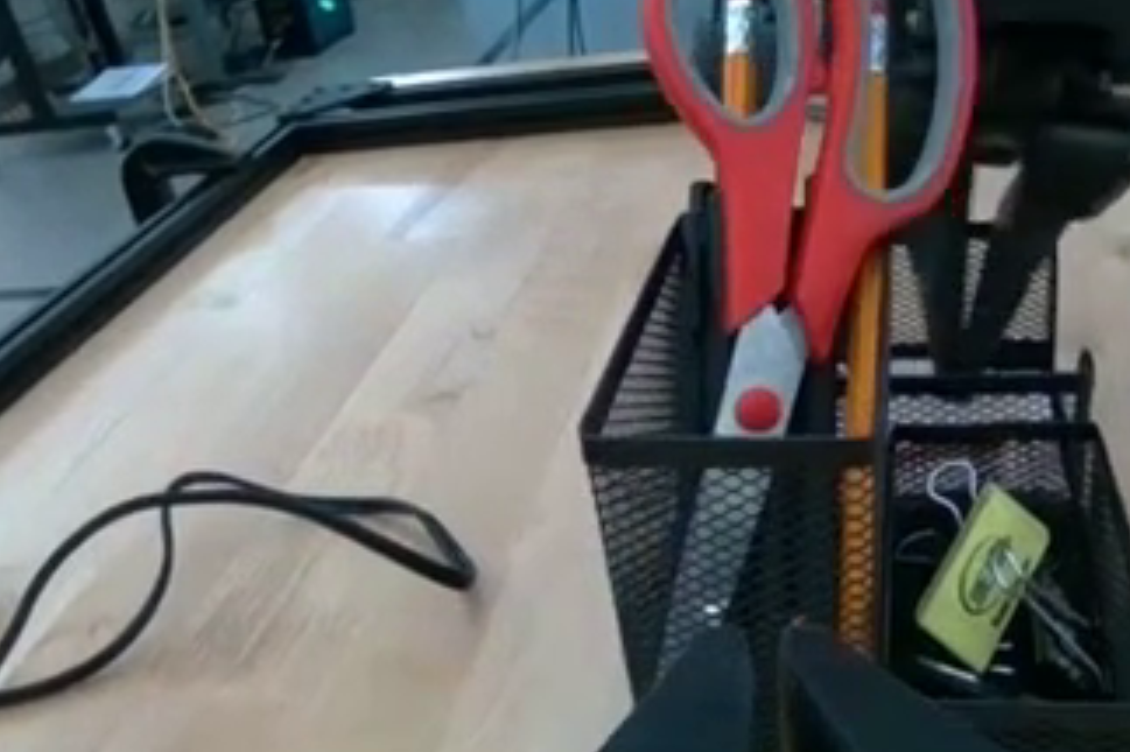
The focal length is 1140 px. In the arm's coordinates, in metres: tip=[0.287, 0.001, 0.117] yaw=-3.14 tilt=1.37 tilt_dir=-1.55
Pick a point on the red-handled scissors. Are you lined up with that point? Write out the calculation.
Red-handled scissors: at (788, 278)
Where the gripper would land if lowered vertically: below the image
Offset right in the image ≈ 0.017 m
Offset up in the image ≈ 0.140 m
Image right, in the arm's axes = (cos(yaw), sin(yaw)) = (cos(-3.14), sin(-3.14)) = (-1.000, -0.002)
Image up, in the arm's axes = (-sin(yaw), cos(yaw)) = (0.002, -1.000)
Move = offset right × image right + offset up × image up = 0.017 × (-1.000, -0.002) + 0.140 × (0.002, -1.000) = (-0.017, -0.140) m
Target = tip + move = (0.287, 0.001) + (-0.017, -0.140) = (0.270, -0.139) m
Distance to move = √((-0.017)² + (-0.140)²) = 0.141 m
Lined up (within 0.02 m)? 0.141 ≥ 0.02, so no
